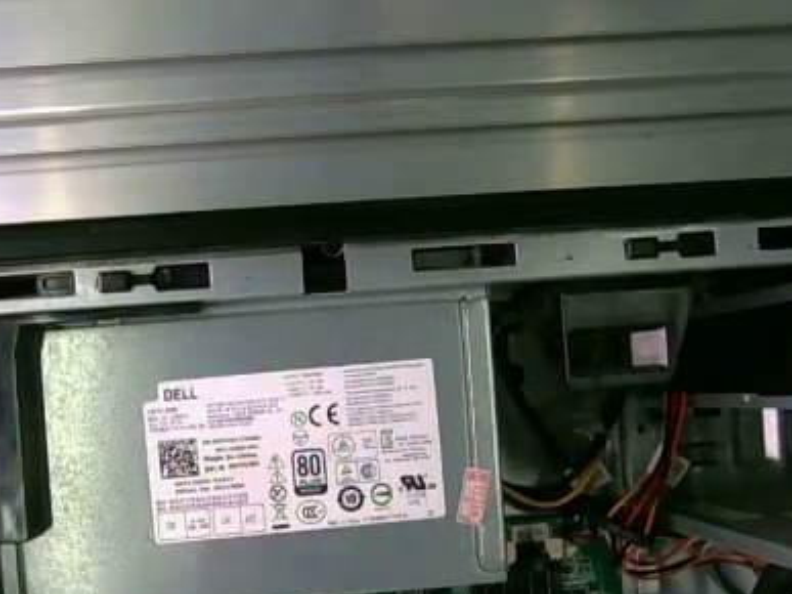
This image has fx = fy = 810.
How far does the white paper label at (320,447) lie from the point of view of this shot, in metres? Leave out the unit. 0.216
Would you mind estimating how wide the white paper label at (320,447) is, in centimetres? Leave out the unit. 4.2
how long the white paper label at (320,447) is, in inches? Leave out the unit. 3.1
